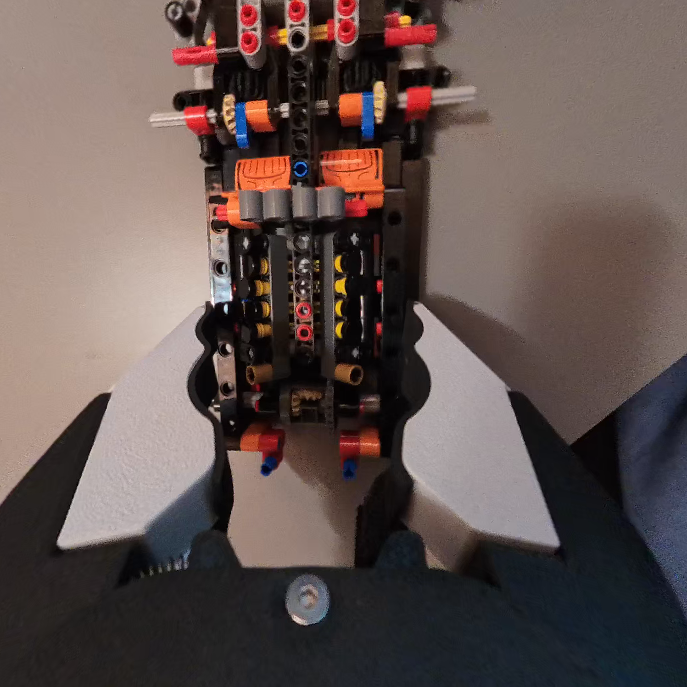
<question>Depth of the long Lego Technic chassis at pixel [302, 197] from the viewer? Answer in millimeters. Number only.</question>
<answer>117</answer>
<question>Depth of the grey table at pixel [13, 282] from the viewer? Answer in millimeters. Number only.</question>
<answer>167</answer>
<question>Depth of the surface at [9, 343] from the viewer? Answer in millimeters. Number only.</question>
<answer>171</answer>
<question>Depth of the surface at [516, 72] from the viewer? Answer in millimeters. Number only.</question>
<answer>151</answer>
<question>Depth of the surface at [532, 148] from the viewer? Answer in millimeters. Number only.</question>
<answer>155</answer>
<question>Depth of the surface at [231, 296] from the viewer? Answer in millimeters. Number only.</question>
<answer>136</answer>
